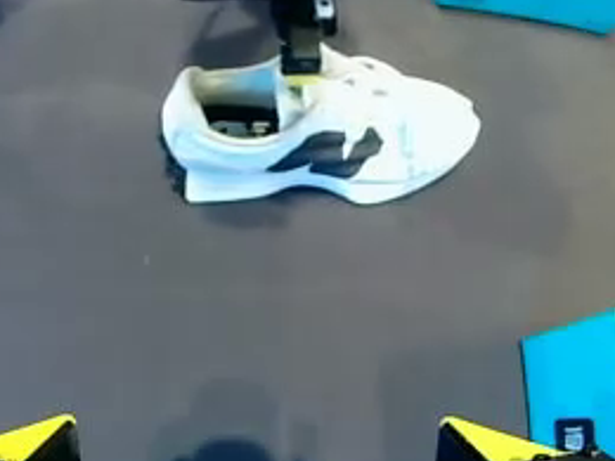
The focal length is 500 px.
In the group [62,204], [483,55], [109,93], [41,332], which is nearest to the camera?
[41,332]

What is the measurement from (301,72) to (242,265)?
0.194 m

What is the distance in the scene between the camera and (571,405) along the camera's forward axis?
352 millimetres

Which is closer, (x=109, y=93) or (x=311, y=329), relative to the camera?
(x=311, y=329)

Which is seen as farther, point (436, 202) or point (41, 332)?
point (436, 202)

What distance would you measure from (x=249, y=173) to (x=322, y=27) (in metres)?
0.160

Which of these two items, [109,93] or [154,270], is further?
[109,93]

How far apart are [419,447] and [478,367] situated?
0.091 meters

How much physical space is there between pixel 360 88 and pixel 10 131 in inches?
13.72

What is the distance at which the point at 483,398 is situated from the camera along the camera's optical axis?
414 millimetres

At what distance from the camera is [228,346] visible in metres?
0.400

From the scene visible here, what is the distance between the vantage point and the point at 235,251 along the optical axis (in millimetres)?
429

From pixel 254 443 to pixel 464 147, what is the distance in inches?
12.66

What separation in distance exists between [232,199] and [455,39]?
1.108 ft

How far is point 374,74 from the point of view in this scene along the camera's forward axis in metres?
0.406

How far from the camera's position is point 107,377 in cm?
37.7

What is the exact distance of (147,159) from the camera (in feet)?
1.466

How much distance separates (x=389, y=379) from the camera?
0.409 m

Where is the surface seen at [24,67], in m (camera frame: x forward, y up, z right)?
(0.465, 0.184, -0.307)

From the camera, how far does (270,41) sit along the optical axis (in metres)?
0.513

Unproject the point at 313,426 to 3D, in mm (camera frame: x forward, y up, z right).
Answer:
(388, -161, 7)

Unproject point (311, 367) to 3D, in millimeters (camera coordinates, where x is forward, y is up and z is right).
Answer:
(404, -114, 4)

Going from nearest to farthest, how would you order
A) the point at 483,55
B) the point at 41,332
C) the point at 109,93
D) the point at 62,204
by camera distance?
the point at 41,332, the point at 62,204, the point at 109,93, the point at 483,55
